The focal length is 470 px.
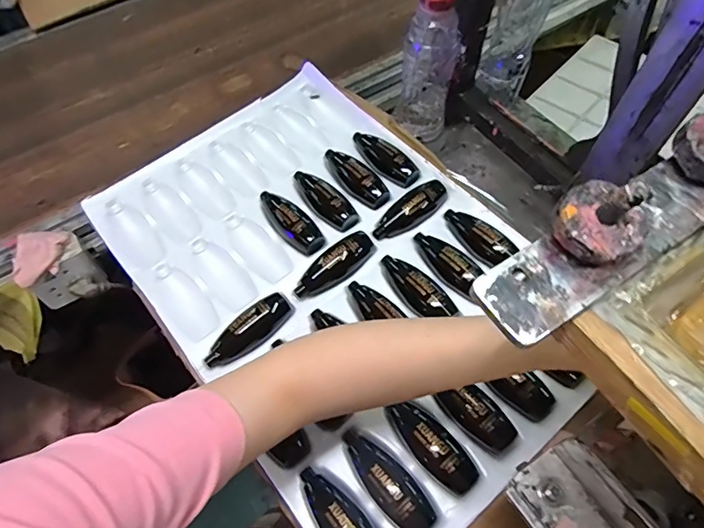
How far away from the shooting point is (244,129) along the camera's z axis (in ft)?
2.13

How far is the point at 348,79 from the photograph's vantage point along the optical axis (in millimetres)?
793

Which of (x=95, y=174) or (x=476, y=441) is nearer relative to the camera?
(x=476, y=441)

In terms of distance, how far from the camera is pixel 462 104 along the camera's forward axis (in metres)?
0.64

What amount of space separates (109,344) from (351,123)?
1.20m

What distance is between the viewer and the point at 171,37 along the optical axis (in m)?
0.87

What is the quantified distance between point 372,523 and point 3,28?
3.628ft

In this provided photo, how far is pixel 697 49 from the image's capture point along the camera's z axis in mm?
358

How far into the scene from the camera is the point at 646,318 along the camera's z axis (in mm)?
185

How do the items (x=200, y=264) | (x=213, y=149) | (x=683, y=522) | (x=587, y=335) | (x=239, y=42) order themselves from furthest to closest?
(x=239, y=42) > (x=213, y=149) > (x=200, y=264) > (x=683, y=522) > (x=587, y=335)

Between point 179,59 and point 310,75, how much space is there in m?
0.32

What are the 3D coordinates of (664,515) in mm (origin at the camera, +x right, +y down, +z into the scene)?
(169, 136, 261)

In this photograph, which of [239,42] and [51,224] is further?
[239,42]

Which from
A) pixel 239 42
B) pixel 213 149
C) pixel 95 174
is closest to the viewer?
pixel 213 149

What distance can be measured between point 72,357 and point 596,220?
1418 millimetres

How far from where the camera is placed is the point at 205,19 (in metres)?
0.89

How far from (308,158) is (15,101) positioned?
573 millimetres

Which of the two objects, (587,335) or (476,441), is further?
(476,441)

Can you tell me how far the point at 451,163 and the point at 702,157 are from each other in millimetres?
466

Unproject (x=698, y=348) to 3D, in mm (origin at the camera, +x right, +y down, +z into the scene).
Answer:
(144, 35, 201)

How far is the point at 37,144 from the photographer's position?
74.2 cm

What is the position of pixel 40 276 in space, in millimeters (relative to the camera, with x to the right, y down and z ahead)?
(-417, 17, 618)

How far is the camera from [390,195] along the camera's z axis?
1.898 ft
